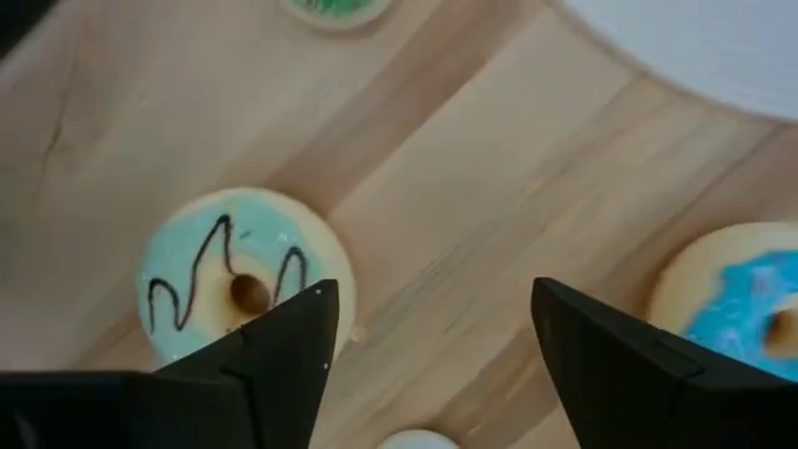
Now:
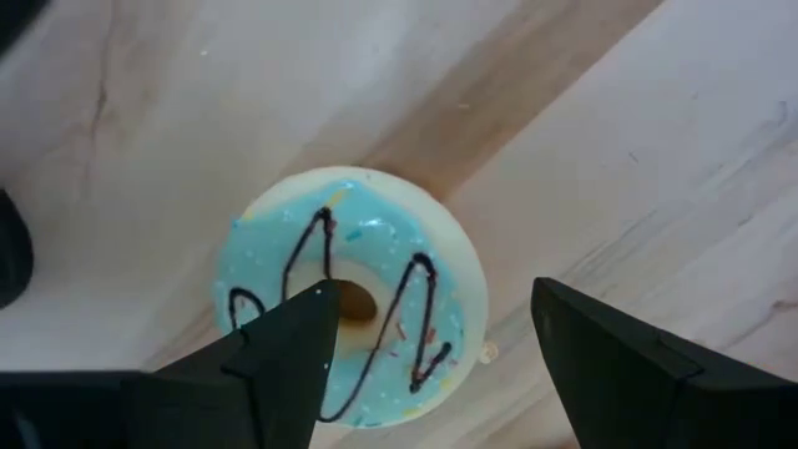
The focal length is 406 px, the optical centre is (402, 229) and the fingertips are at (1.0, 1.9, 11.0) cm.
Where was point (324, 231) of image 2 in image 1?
[225, 232]
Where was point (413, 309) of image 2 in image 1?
[290, 290]
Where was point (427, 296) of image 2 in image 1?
[300, 279]
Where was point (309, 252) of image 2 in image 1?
[213, 248]
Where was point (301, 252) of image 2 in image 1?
[206, 248]
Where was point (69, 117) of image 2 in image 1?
[27, 147]
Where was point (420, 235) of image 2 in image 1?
[296, 234]
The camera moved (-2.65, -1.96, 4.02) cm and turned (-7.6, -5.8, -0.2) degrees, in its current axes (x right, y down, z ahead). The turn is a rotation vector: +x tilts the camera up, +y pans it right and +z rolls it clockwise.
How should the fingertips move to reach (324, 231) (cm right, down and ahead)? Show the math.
In image 1: (225, 232)
Lens distortion: small
With the camera's turn undone = (225, 232) rotated by (7.6, 5.8, 0.2) degrees = (271, 178)
Shift in x = 271 - 324 = -53 px
Pixels from centre = 271 - 402 = -131 px
Depth = (focal length * move right - pixels from centre * move ahead) / shift = (406 * (-2.65) - (-131) * 4.02) / (-53) = (-1075.9 - (-526.62)) / (-53) = -549.28 / (-53) = 10.4 cm
Right of the camera = (x - centre x) * depth / focal length = (324 - 402) * 10.4 / 406 = -2.0 cm
Down from the camera = (y - centre y) * depth / focal length = (231 - 229) * 10.4 / 406 = 0.1 cm
From the fingertips = (right, down, depth) - fingertips = (-2.0, 0.1, 10.4) - (1.0, 1.9, 11.0) = (-3.0, -1.8, -0.6) cm
Would closing now pinch that exact spot? no
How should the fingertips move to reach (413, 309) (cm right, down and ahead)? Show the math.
In image 1: (290, 290)
Lens distortion: small
With the camera's turn undone = (290, 290) rotated by (7.6, 5.8, 0.2) degrees = (334, 235)
Shift in x = 334 - 413 = -79 px
Pixels from centre = 334 - 402 = -68 px
Depth = (focal length * move right - pixels from centre * move ahead) / shift = (406 * (-2.65) - (-68) * 4.02) / (-79) = (-1075.9 - (-273.36)) / (-79) = -802.54 / (-79) = 10.2 cm
Right of the camera = (x - centre x) * depth / focal length = (413 - 402) * 10.2 / 406 = 0.3 cm
Down from the camera = (y - centre y) * depth / focal length = (309 - 229) * 10.2 / 406 = 2.0 cm
From the fingertips = (right, down, depth) - fingertips = (0.3, 2.0, 10.2) - (1.0, 1.9, 11.0) = (-0.7, 0.1, -0.8) cm
Would closing now pinch that exact spot? yes
